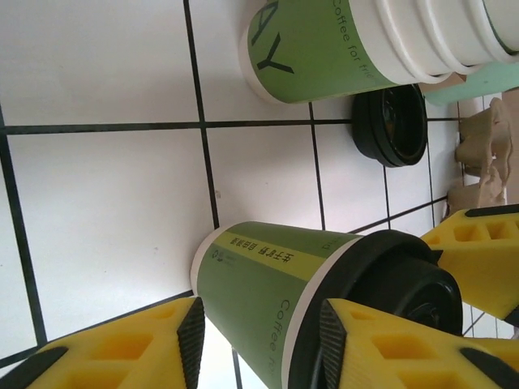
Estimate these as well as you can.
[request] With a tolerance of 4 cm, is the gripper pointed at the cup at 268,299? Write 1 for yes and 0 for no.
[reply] 1
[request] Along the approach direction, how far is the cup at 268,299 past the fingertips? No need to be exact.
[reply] 1 in
